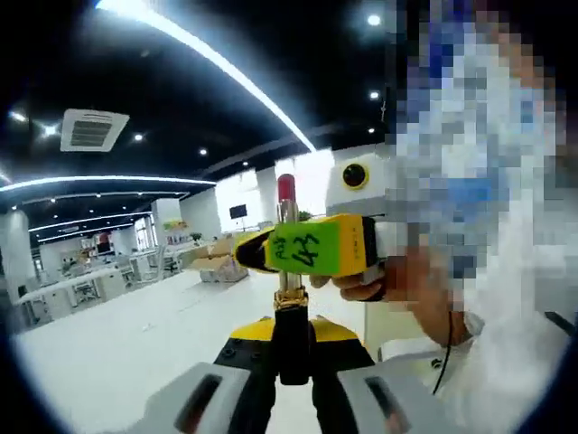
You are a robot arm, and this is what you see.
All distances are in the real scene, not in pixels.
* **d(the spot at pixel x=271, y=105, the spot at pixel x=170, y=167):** 3.30 m
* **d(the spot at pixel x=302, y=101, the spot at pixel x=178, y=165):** 3.38 m
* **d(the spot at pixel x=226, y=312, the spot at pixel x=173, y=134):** 3.64 m
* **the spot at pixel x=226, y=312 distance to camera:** 0.52 m
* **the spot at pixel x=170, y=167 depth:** 3.98 m
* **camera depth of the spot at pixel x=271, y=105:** 2.34 m
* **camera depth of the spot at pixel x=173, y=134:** 2.75 m
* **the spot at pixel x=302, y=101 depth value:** 2.87 m
